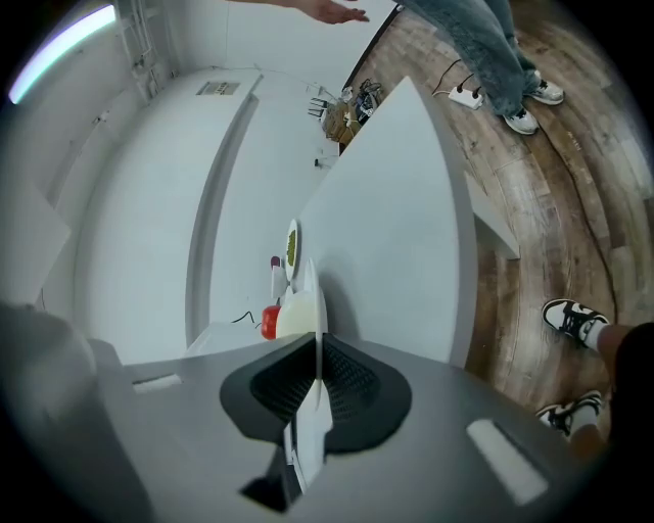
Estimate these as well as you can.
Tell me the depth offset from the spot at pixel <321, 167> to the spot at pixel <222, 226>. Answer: Roughly -0.40 m
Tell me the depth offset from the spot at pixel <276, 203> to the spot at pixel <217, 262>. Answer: Roughly -0.24 m
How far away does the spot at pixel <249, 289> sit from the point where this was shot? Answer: Roughly 1.29 m
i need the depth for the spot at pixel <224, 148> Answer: Roughly 1.26 m
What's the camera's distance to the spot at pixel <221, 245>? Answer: Roughly 1.24 m
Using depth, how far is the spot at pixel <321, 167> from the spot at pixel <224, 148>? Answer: Roughly 1.11 m
